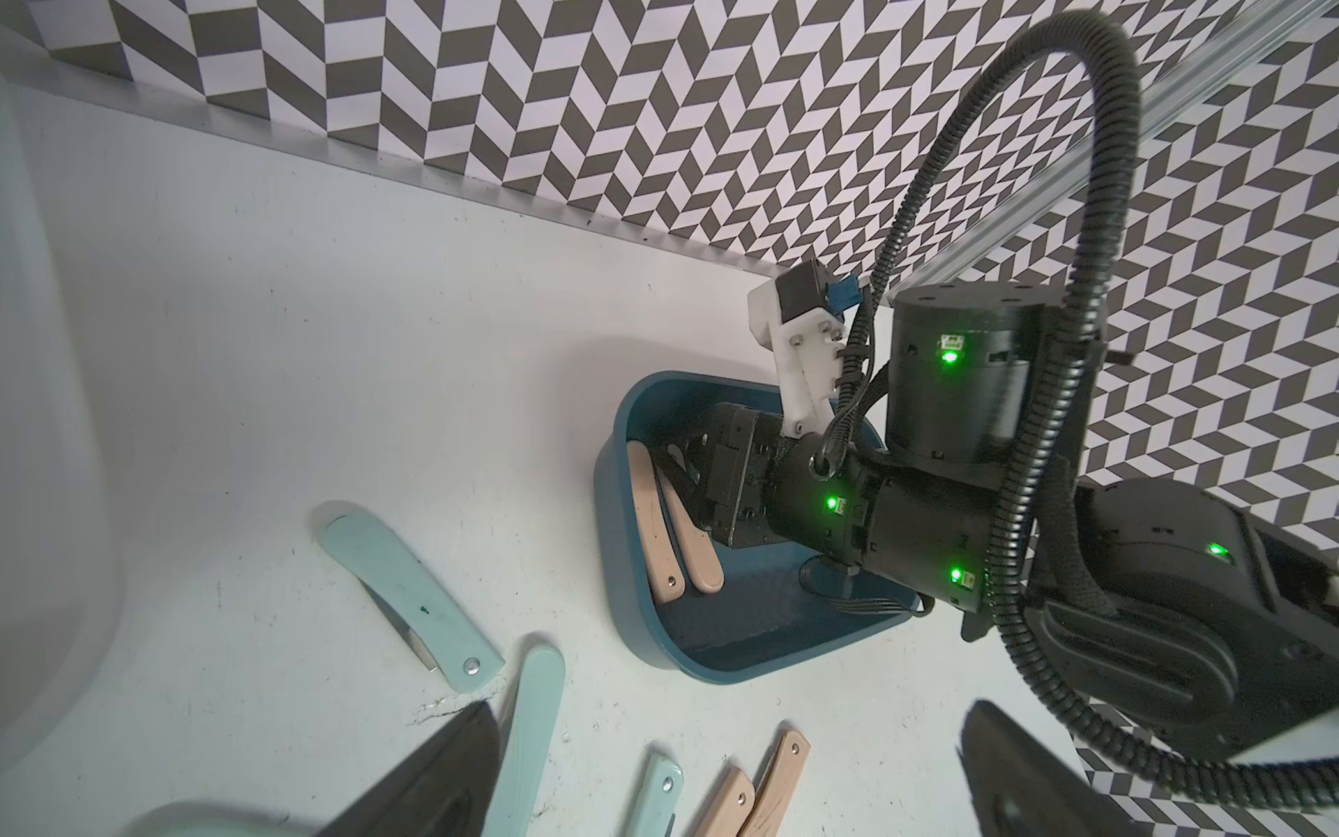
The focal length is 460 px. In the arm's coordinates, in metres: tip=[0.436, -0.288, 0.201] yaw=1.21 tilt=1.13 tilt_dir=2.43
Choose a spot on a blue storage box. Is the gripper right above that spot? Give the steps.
Blue storage box: at (732, 635)
Going straight down, the gripper lands at: (485, 734)
Gap right in the image ≈ 0.147 m
Gap up in the image ≈ 0.058 m
Image right, in the arm's axes = (cos(yaw), sin(yaw)) = (cos(1.21), sin(1.21)) = (0.353, 0.936)
Image up, in the arm's axes = (-sin(yaw), cos(yaw)) = (-0.936, 0.353)
Move = gap right × image right + gap up × image up = 0.147 × (0.353, 0.936) + 0.058 × (-0.936, 0.353) = (-0.002, 0.158) m
Goal = tip + move = (0.436, -0.288) + (-0.002, 0.158) = (0.434, -0.130) m
Length of the move = √((-0.002)² + 0.158²) = 0.158 m
Lined up (within 0.02 m)? 0.158 ≥ 0.02, so no
